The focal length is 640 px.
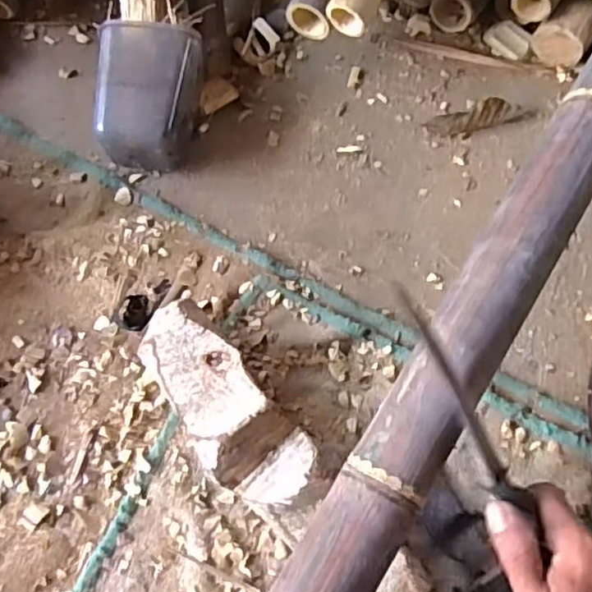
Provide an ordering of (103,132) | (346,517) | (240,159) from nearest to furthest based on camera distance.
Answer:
(346,517) < (103,132) < (240,159)

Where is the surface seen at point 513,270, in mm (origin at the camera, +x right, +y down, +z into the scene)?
(165, -20, 494)

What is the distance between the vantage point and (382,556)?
0.435 metres

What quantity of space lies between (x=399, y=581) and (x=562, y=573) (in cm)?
14.3

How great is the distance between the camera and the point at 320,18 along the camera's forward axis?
0.689 metres

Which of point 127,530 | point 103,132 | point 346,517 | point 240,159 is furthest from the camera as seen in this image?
point 240,159

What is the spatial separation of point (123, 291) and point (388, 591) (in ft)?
1.223

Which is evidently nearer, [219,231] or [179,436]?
[179,436]

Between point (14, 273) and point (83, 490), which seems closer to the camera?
point (83, 490)

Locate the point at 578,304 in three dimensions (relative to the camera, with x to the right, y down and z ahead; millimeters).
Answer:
(290, 7, 674)

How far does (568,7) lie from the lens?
734 mm

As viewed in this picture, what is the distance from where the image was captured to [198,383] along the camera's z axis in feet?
1.922

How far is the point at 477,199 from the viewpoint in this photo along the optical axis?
71.4cm

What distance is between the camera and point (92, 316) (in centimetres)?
65.4

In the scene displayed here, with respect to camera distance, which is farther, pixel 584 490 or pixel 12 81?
pixel 12 81

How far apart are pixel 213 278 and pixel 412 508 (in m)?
0.324

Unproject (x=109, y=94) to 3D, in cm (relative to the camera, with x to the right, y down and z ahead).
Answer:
(-19.2, -20.7, 64.4)

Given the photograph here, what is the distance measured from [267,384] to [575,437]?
0.962 ft

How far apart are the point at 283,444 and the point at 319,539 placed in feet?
0.488

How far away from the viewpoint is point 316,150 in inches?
28.81

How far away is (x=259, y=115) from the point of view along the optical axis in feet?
2.451

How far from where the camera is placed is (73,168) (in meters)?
0.714

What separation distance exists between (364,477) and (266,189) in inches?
14.64
